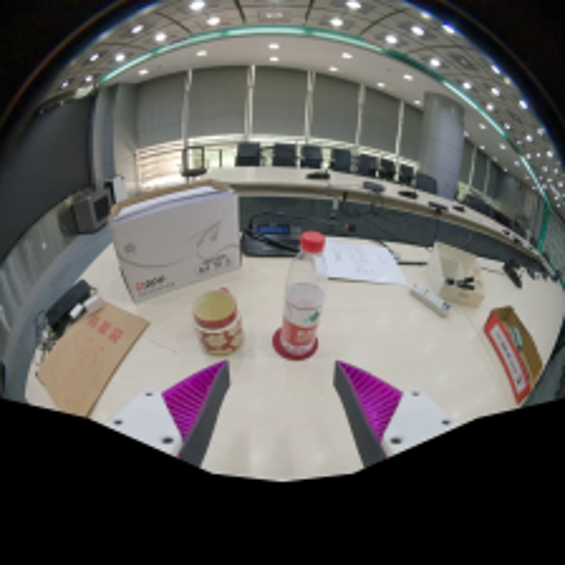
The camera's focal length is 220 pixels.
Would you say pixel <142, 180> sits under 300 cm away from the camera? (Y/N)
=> N
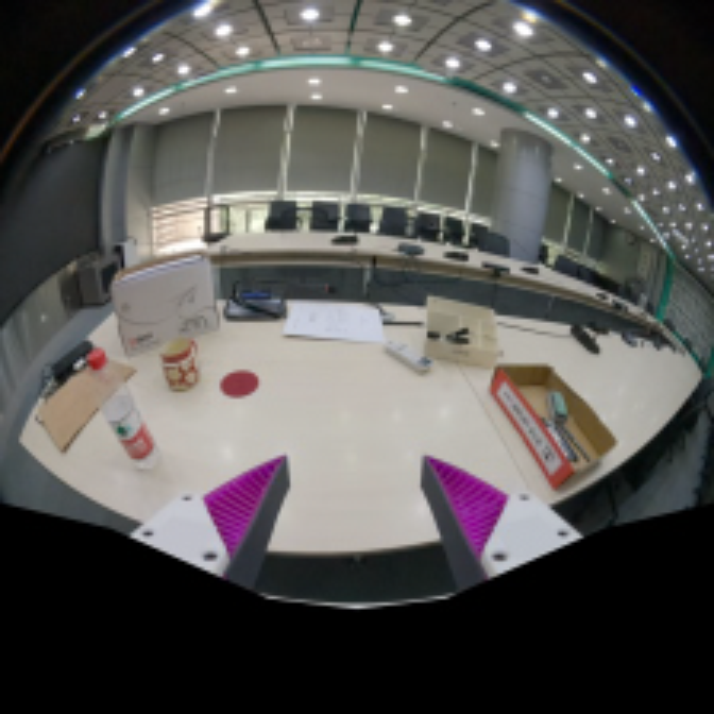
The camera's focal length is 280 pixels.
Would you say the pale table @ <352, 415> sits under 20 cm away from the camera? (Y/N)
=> N
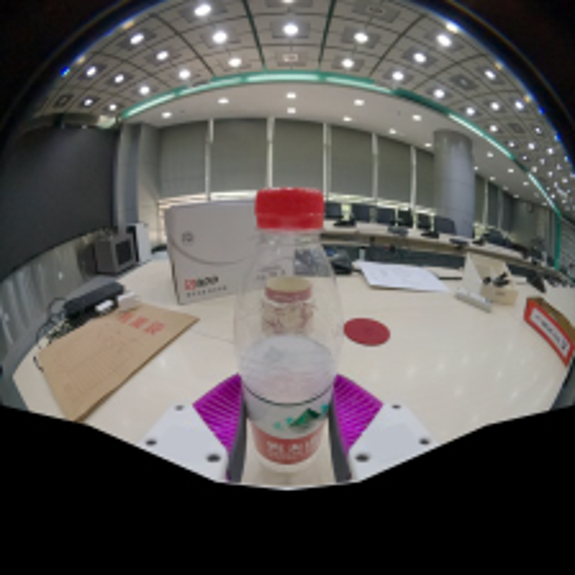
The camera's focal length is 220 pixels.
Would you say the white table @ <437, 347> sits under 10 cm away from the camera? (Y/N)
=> N
